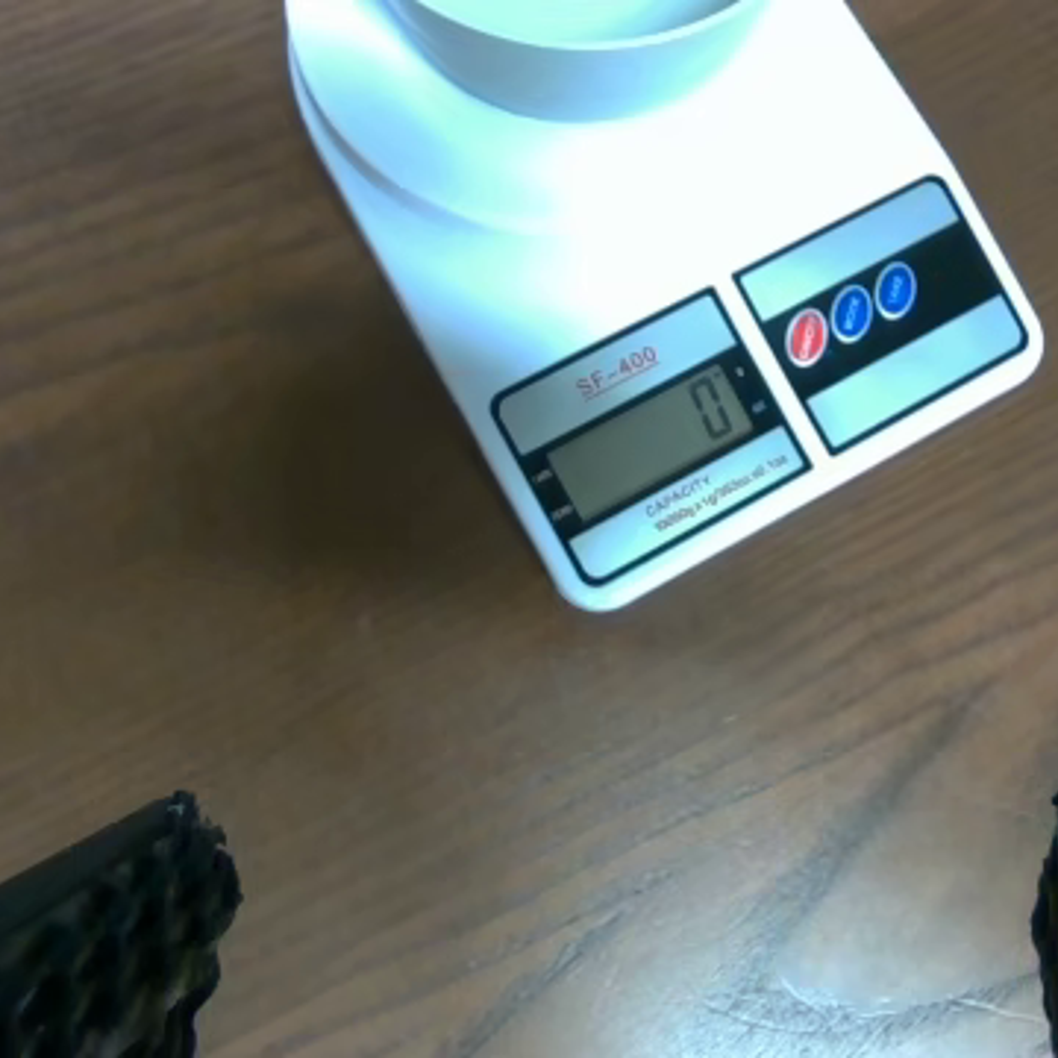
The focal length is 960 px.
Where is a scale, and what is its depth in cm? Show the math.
Pixel: (703, 280)
Edges: (415, 326), (885, 65)
Apparent size = sqrt((885 - 415)^2 + (326 - 65)^2) = 538 px
Physical size: about 15.1 cm
Depth = focal length * physical size / apparent size = 960 * 15.1 / 538 = 26.9 cm
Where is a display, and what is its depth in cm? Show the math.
Pixel: (689, 421)
Edges: (565, 487), (736, 396)
Apparent size = sqrt((736 - 565)^2 + (487 - 396)^2) = 194 px
Physical size: about 5.1 cm
Depth = focal length * physical size / apparent size = 960 * 5.1 / 194 = 25.2 cm
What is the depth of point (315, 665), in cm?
24.8
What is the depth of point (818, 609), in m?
0.260
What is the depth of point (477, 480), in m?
0.261
